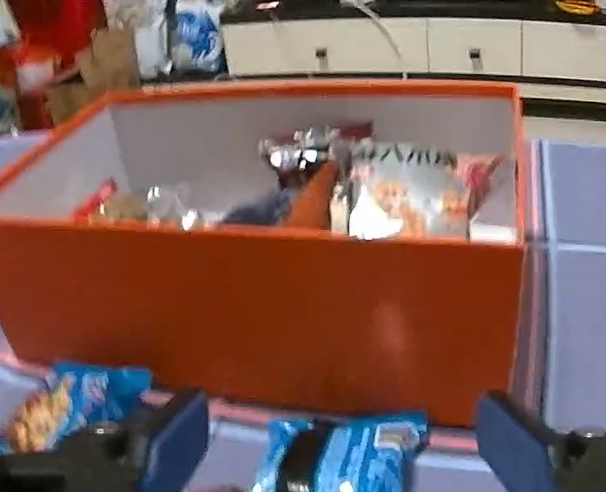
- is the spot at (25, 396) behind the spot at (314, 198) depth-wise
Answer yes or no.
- yes
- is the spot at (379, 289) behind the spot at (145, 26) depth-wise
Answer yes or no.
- no
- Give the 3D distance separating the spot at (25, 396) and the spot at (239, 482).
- 149 mm
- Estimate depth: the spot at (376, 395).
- 272 mm
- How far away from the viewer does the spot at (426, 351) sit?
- 248 mm
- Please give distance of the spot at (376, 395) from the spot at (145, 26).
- 1768 mm
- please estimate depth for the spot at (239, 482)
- 265 mm
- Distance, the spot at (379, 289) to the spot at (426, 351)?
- 36 mm
